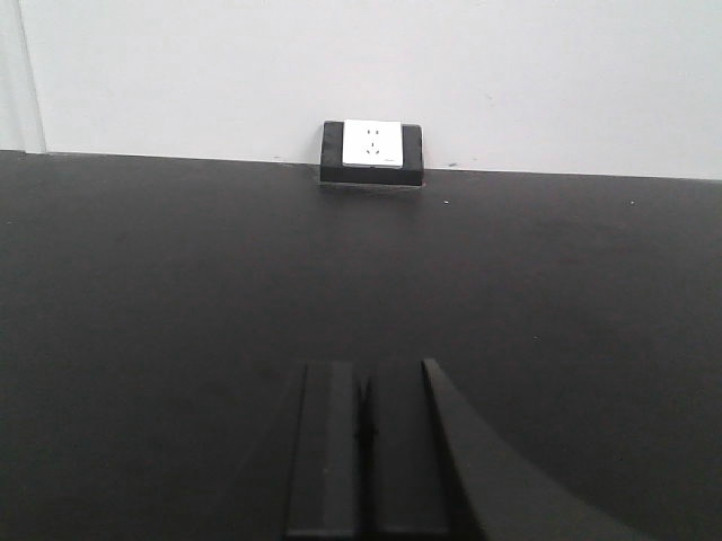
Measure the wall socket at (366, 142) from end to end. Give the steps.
True size ~ 8.3 cm
Edges: (343, 142), (402, 144)
Size in pixels = sqrt((402 - 343)**2 + (144 - 142)**2) = 59 px
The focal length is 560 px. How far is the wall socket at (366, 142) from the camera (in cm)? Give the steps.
Distance = focal length * true size / size in pixels = 560 * 8.3 / 59 = 78.8 cm
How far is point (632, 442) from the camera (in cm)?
34.4
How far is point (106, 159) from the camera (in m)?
0.823
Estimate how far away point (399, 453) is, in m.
0.087
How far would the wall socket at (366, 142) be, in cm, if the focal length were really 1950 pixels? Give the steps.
Distance = focal length * true size / size in pixels = 1950 * 8.3 / 59 = 274.3 cm
